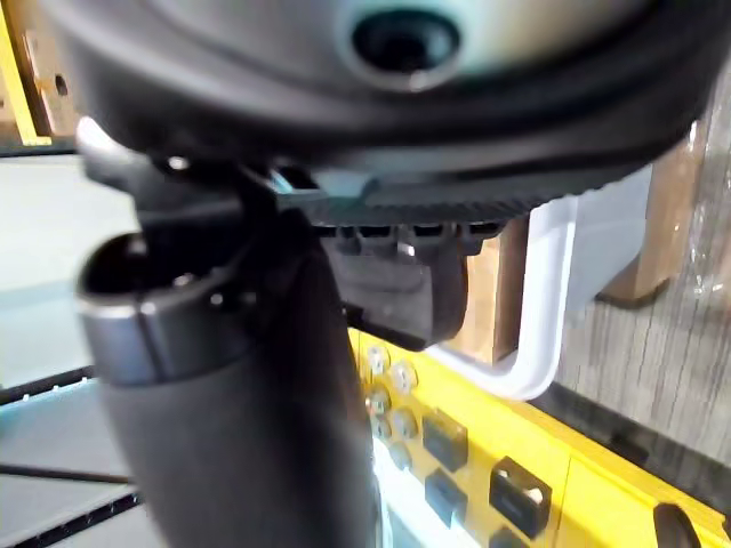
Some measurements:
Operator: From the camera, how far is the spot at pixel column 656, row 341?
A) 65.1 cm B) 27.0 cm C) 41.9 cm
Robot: A)
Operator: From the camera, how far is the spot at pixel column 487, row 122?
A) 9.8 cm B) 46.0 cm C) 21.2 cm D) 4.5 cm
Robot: D)
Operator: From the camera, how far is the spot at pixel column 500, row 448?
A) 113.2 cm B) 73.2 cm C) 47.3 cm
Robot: B)
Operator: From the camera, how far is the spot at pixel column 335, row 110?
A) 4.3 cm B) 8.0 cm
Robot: A)
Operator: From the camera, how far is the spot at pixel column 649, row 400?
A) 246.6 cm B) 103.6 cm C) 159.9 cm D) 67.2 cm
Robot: D)
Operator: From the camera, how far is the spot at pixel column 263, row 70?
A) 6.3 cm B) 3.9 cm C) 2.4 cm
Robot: B)
